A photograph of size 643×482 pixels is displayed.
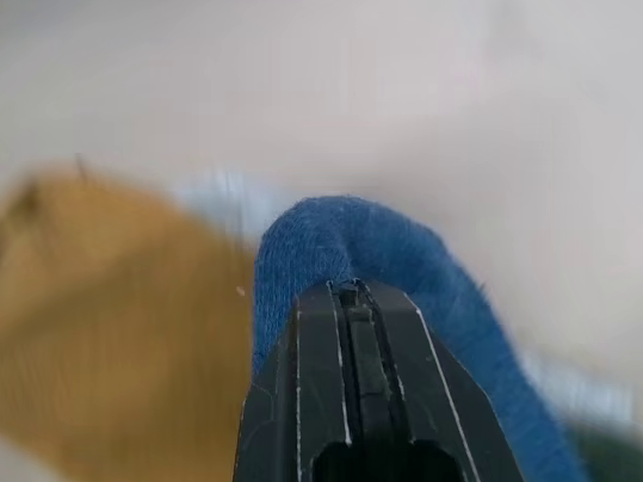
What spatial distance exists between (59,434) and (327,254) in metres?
0.08

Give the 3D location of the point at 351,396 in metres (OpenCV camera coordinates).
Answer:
(0.004, 0.020, 0.061)

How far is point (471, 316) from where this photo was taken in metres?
0.12

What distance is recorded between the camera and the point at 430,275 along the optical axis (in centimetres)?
11.8

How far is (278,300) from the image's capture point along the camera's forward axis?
0.10 metres

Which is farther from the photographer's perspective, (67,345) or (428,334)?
(67,345)

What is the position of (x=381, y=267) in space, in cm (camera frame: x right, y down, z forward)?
(1.4, 0.6, 11.4)

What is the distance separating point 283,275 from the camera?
0.10 meters

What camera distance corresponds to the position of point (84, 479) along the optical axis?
4.40 inches

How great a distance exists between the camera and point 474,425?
5.9 centimetres

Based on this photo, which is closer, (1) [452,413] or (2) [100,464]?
(1) [452,413]

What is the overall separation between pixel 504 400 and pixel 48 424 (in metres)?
0.11

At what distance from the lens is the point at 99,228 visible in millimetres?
135

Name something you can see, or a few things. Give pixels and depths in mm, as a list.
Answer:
- blue sock (326, 230): 104 mm

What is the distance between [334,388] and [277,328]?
3.7 cm

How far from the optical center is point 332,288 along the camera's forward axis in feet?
0.31

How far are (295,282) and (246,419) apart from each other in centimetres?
4.2
